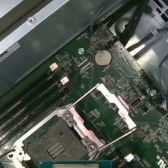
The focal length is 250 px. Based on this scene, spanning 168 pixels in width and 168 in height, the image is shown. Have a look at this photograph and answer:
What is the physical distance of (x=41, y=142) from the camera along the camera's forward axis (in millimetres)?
297

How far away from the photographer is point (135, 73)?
0.316 m

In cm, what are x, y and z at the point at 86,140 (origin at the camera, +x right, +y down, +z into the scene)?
(0.3, 6.7, 29.9)

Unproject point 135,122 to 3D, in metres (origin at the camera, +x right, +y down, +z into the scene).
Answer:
(0.062, 0.047, 0.310)

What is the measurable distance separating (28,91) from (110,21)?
139 millimetres

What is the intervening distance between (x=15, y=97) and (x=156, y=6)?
0.206 metres

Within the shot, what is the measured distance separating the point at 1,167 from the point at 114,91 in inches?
6.42

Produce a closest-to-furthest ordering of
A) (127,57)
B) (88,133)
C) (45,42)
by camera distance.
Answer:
(45,42)
(88,133)
(127,57)

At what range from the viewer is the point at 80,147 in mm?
298

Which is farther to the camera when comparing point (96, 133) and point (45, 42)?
point (96, 133)

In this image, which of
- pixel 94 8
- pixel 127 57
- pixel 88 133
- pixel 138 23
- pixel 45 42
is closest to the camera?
pixel 45 42

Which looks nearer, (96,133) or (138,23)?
(96,133)

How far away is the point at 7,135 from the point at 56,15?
175 millimetres

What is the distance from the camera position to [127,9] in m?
0.337

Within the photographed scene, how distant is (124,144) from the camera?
30.6 centimetres

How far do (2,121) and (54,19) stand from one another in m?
0.163

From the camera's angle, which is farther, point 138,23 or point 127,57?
point 138,23

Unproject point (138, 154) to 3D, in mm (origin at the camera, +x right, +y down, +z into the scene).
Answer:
(64, 84, 306)

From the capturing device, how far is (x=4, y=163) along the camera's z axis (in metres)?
0.293

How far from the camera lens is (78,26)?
0.951 ft

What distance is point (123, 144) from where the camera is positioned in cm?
30.6

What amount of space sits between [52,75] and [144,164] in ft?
0.501

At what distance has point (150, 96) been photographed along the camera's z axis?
31.4 centimetres
